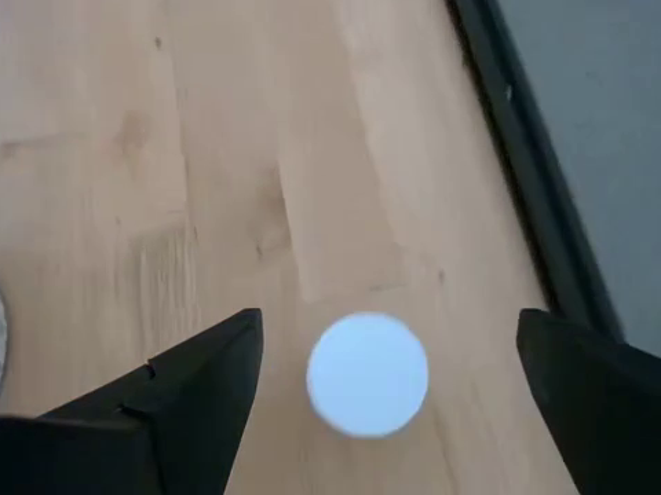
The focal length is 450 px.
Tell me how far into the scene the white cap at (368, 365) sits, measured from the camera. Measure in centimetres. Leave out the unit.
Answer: 13.2
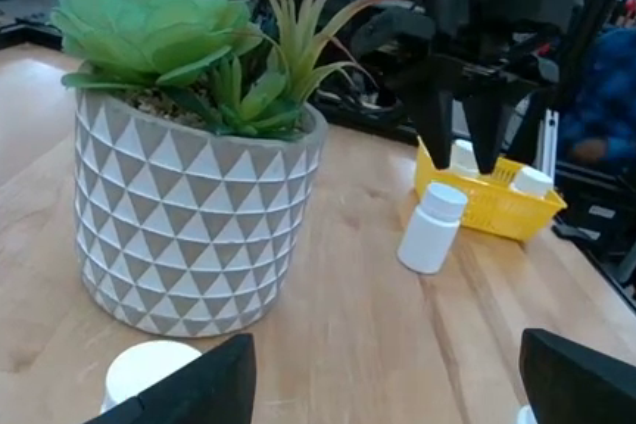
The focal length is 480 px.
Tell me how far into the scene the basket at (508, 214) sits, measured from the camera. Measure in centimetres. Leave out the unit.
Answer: 50.6
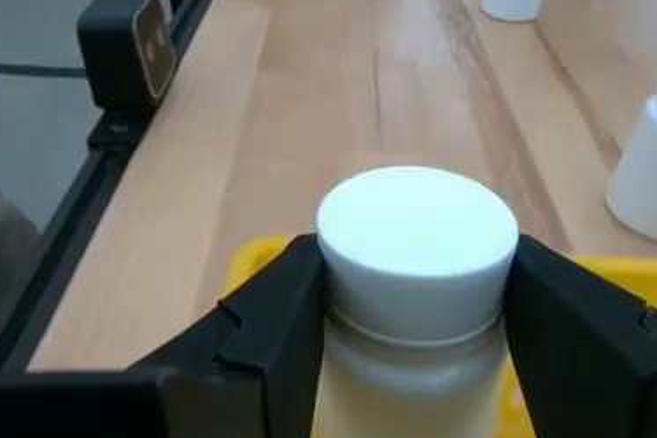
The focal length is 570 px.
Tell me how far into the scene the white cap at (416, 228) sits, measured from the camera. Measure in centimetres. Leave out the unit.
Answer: 9.9
